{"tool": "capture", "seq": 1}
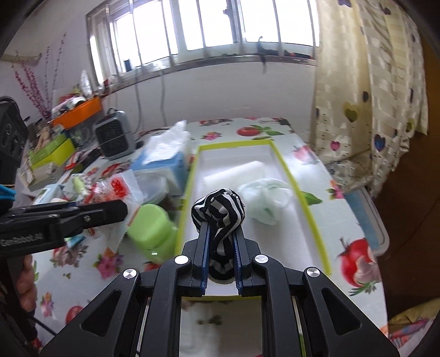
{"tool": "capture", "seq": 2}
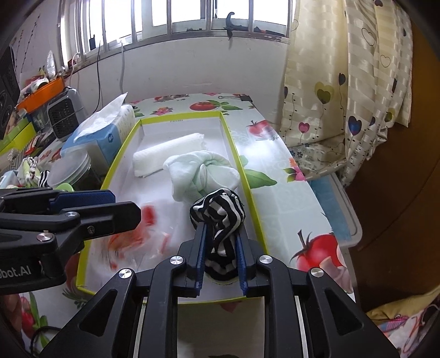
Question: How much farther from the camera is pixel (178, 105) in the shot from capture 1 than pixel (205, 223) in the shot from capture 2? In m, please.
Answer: 0.518 m

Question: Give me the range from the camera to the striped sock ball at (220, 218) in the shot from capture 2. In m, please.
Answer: ~0.111 m

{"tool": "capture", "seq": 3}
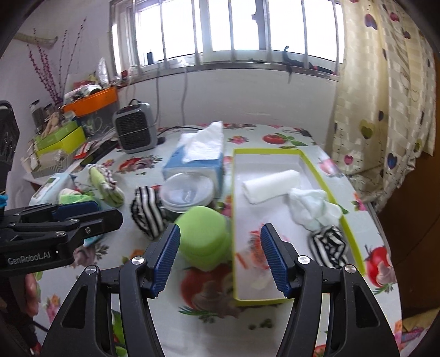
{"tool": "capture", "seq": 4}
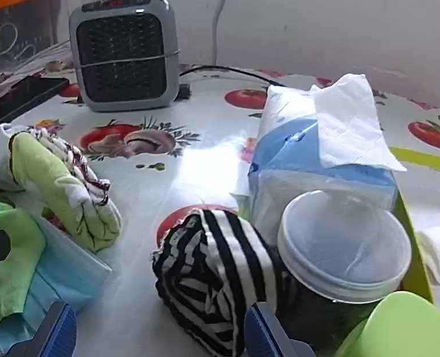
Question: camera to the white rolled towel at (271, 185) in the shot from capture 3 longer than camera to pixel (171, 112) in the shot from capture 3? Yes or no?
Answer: no

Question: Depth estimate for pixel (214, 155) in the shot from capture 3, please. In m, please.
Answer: ~0.249 m

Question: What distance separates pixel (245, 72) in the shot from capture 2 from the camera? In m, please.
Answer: ~0.498 m

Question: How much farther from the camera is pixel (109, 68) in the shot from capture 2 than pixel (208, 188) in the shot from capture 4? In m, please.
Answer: 0.163 m

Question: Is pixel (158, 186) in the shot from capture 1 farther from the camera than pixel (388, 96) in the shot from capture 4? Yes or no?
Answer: no

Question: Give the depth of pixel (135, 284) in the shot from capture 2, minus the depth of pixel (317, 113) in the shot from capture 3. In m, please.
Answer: -0.489 m

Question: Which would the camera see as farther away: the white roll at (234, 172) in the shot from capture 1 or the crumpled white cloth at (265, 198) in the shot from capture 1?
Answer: the white roll

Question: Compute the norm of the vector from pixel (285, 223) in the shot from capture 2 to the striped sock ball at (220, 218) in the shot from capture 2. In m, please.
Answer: ~0.088 m

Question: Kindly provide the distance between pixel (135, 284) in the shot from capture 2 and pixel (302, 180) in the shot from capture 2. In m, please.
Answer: ~0.203 m

